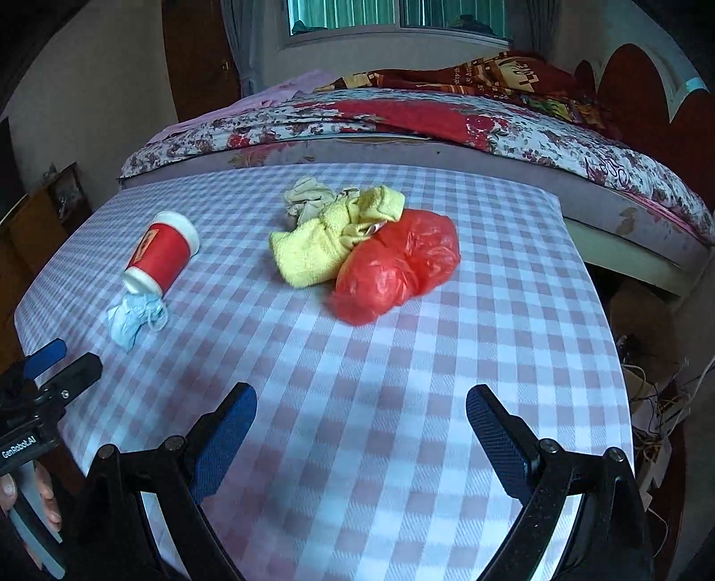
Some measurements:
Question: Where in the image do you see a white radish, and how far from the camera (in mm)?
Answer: No white radish in view.

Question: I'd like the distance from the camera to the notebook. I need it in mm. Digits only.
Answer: Notebook not visible.

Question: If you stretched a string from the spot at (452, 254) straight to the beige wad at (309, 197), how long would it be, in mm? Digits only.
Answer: 146

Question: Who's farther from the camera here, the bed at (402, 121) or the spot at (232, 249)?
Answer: bed at (402, 121)

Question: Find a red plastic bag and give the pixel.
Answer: (398, 268)

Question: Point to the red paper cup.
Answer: (161, 257)

